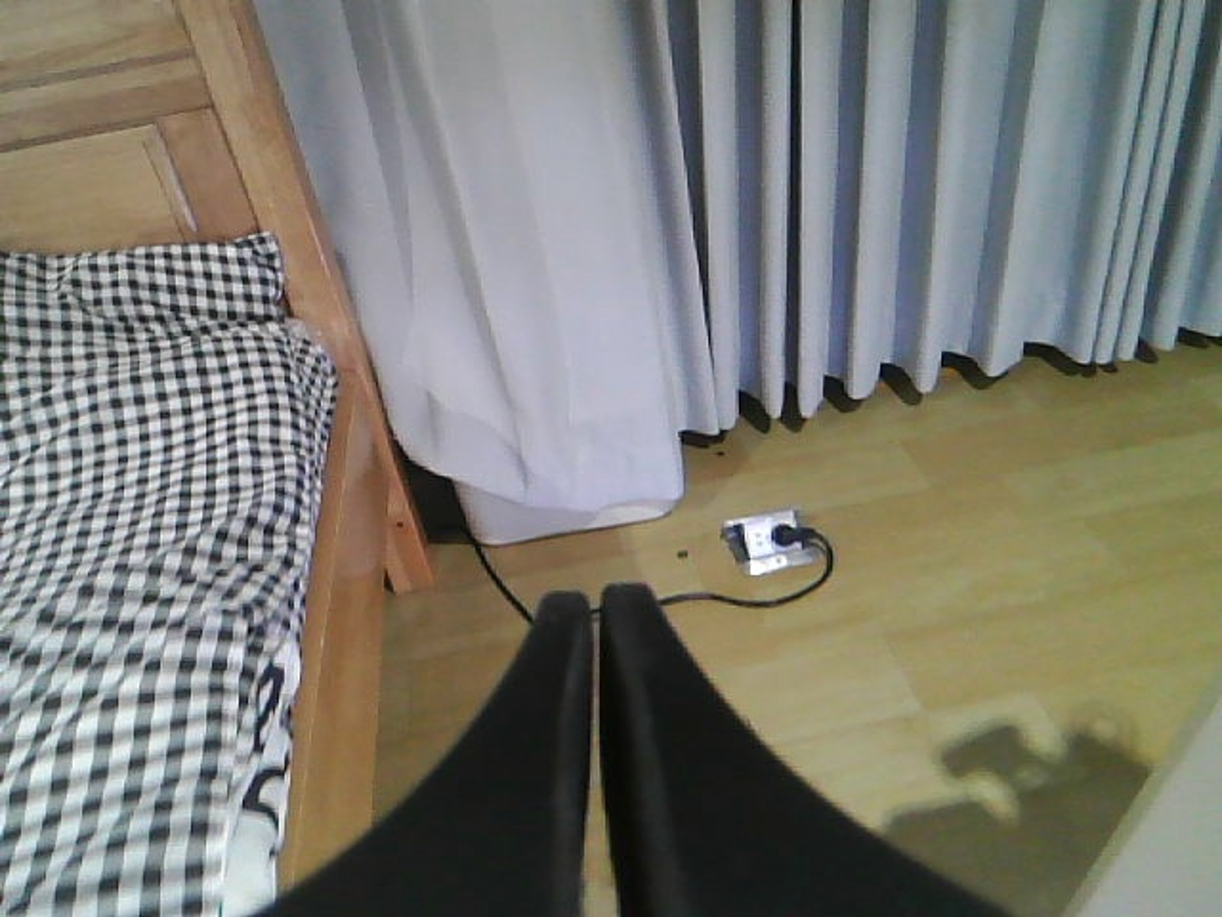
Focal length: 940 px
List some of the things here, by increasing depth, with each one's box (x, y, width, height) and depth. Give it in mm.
- black and white checkered bedding: [0, 235, 334, 680]; 927 mm
- wooden bed: [0, 0, 432, 886]; 1032 mm
- white curtain: [258, 0, 964, 510]; 1257 mm

